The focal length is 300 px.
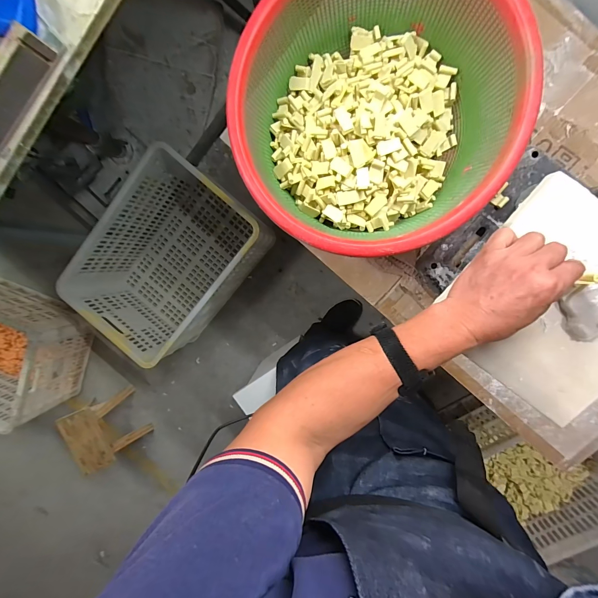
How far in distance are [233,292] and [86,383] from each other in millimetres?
865

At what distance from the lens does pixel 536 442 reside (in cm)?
62.8

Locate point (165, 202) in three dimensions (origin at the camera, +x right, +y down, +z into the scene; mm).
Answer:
(-495, -358, 1106)

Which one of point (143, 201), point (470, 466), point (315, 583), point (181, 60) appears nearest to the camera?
point (315, 583)

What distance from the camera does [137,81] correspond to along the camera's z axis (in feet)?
3.734

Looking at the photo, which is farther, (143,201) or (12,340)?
(12,340)

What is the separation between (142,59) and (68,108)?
341 millimetres

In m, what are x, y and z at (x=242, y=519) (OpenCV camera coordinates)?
(-0.037, 0.146, 0.198)

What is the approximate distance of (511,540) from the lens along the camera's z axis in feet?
0.888

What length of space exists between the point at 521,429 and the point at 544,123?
1.941 feet

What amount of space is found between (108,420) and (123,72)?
54.80 inches

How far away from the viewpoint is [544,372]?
14.23 inches

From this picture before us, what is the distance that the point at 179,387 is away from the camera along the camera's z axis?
4.279 ft

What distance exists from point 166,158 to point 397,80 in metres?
0.707

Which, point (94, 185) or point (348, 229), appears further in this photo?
point (94, 185)

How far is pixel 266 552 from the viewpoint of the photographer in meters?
0.186

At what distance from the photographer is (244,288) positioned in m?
1.218

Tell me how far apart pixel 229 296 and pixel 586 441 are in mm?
1085

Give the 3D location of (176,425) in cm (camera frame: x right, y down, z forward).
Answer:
(-56.8, 58.6, 138.4)

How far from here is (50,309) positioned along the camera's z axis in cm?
115.7

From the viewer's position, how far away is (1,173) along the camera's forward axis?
424mm

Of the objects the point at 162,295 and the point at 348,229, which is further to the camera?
the point at 162,295

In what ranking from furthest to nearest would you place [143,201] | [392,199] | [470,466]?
[143,201] > [392,199] > [470,466]
